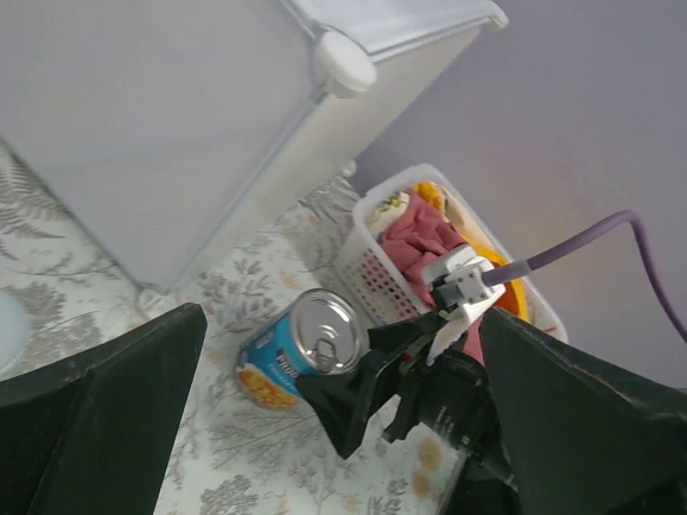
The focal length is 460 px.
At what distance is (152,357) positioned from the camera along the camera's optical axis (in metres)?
0.11

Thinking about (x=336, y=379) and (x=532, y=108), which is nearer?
(x=336, y=379)

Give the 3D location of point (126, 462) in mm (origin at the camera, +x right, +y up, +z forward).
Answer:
(-47, -44, 99)

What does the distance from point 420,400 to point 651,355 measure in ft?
1.76

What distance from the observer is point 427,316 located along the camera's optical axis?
1.296ft

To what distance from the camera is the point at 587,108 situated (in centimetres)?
58.9

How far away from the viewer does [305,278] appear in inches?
22.86

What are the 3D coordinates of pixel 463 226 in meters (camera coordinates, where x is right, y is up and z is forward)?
(0.169, 0.045, 0.651)

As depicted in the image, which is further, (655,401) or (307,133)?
(307,133)

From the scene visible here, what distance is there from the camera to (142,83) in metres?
0.32

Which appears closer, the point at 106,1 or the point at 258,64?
the point at 258,64

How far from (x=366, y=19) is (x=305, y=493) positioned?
0.41 meters

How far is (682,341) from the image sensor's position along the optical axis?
0.65m

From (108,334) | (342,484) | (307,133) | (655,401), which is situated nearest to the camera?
(655,401)

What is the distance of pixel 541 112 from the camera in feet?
2.03

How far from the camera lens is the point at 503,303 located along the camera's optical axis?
584 mm

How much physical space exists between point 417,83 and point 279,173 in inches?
9.96

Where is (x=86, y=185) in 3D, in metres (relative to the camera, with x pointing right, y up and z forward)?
(-0.226, 0.063, 0.404)

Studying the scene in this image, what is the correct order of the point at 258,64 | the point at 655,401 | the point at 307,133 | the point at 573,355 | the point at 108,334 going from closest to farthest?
1. the point at 655,401
2. the point at 573,355
3. the point at 258,64
4. the point at 307,133
5. the point at 108,334

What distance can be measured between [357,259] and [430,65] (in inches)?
9.08

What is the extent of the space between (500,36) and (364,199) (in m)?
0.29

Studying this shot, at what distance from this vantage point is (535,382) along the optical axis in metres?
0.10

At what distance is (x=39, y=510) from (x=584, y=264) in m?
0.73
